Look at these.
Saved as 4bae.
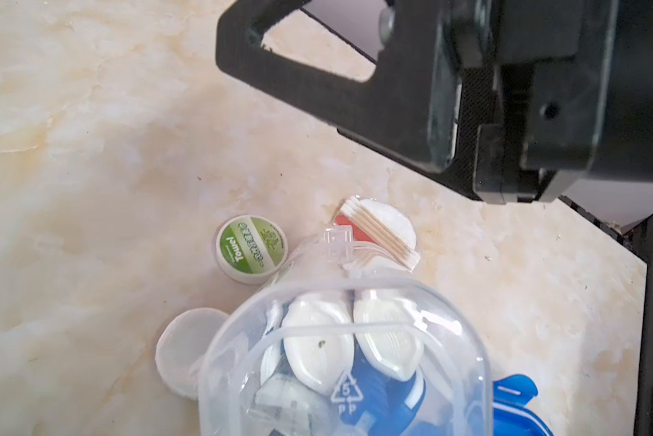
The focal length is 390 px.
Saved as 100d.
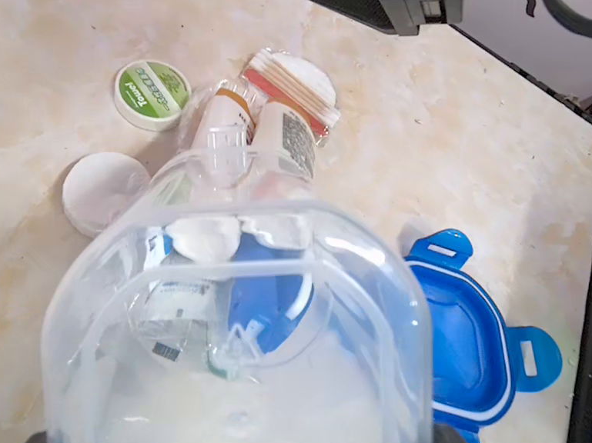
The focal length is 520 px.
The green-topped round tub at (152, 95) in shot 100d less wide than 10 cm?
yes

